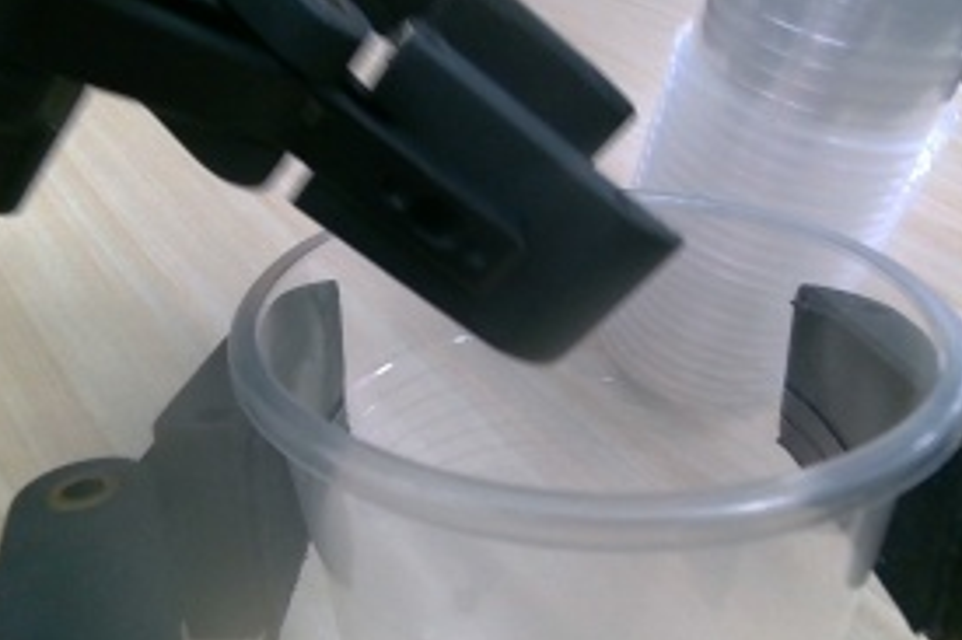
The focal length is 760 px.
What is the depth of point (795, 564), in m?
0.06
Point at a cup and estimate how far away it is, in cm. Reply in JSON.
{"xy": [589, 550], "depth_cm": 5.6}
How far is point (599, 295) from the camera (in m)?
0.09
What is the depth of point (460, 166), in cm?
7.7
